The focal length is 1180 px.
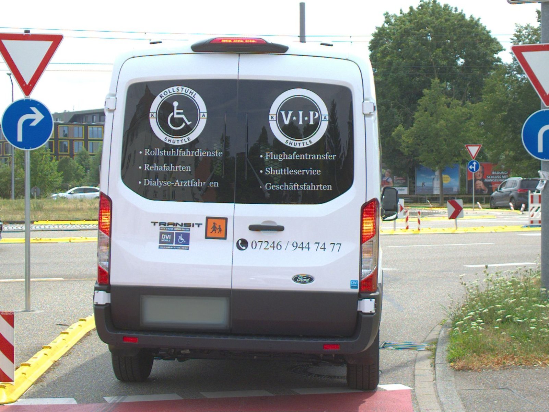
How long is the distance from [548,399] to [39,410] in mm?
3632

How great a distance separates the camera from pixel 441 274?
19274mm

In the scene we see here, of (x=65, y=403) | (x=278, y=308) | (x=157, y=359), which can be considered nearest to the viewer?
(x=278, y=308)

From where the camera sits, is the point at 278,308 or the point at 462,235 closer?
the point at 278,308

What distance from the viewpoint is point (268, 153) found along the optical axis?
7695 mm

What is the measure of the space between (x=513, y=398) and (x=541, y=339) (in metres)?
1.72

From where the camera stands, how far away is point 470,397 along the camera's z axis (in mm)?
8774

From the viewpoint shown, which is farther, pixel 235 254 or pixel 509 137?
pixel 509 137

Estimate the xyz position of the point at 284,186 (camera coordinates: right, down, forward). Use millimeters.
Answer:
(69, -123, 7725)

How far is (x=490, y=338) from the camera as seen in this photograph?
10.3 meters

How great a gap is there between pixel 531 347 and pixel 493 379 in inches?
47.7

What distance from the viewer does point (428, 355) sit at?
1092 centimetres

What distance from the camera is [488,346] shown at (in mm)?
10263

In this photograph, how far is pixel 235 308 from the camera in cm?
766

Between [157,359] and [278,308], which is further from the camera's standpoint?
[157,359]

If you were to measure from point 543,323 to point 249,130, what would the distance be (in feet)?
15.3

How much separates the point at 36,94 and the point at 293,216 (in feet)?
21.8

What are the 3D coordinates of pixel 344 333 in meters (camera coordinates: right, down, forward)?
(0.45, 0.82, 7.65)

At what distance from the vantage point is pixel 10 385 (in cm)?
833

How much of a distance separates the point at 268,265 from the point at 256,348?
0.54 meters

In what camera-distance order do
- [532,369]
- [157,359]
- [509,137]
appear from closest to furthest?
[157,359] → [532,369] → [509,137]

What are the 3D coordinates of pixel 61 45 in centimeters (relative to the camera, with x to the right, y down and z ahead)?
(-246, -184, 1354)

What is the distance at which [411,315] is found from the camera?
13.8 metres
